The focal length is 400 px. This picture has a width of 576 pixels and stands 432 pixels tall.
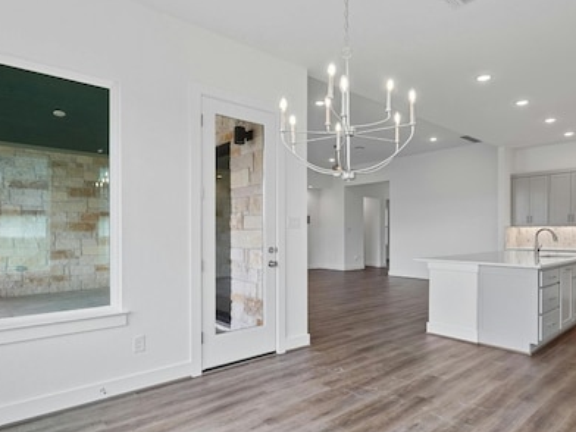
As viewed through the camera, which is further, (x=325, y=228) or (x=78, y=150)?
(x=325, y=228)

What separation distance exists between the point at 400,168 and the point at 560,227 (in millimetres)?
4093

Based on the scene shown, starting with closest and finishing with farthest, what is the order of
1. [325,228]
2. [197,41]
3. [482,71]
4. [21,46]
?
[21,46], [197,41], [482,71], [325,228]

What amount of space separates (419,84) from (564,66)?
1.51m

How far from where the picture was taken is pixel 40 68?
293cm

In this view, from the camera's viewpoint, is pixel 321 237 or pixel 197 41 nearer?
pixel 197 41

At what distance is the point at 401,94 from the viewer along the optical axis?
202 inches

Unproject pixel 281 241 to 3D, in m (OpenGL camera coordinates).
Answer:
(-0.05, -0.27, -4.03)

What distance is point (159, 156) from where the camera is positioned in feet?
10.8

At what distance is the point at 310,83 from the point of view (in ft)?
16.5

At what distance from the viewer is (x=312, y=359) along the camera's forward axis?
3757mm

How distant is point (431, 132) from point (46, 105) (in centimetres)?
657

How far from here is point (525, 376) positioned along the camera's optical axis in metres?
3.19

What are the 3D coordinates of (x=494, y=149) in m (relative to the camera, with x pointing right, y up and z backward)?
(4.48, 1.43, -8.30)

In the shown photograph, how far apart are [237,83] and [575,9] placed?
113 inches

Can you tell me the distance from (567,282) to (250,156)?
4.02 meters

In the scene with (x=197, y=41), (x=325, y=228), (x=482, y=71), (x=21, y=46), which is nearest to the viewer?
(x=21, y=46)

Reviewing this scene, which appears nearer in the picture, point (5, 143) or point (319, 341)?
point (5, 143)

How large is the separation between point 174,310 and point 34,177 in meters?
1.41

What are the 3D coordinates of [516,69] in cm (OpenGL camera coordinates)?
(250, 158, -421)

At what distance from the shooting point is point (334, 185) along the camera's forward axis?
1229 centimetres

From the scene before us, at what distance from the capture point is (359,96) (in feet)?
17.8

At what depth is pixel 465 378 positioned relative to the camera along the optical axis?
10.5ft
